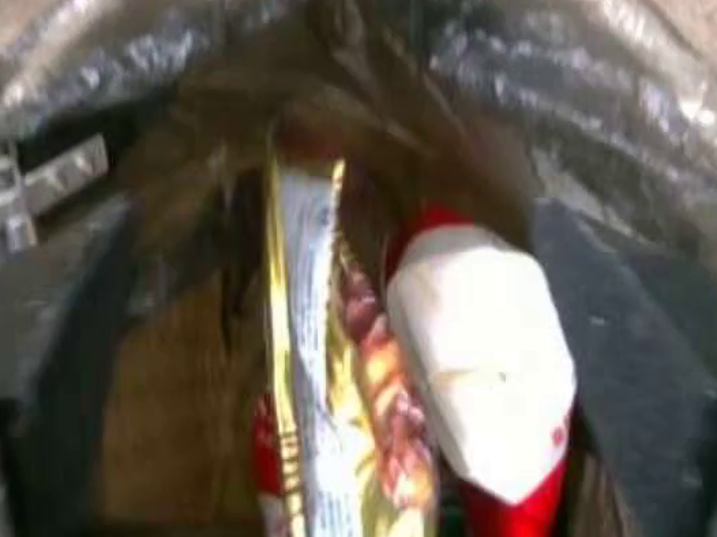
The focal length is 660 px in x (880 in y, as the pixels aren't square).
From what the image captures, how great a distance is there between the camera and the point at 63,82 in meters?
0.187

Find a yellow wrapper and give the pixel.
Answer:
(345, 450)

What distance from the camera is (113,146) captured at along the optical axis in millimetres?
214

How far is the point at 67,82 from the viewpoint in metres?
0.188

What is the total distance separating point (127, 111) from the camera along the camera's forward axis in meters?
0.206

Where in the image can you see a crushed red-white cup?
(481, 367)

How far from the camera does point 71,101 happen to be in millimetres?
191
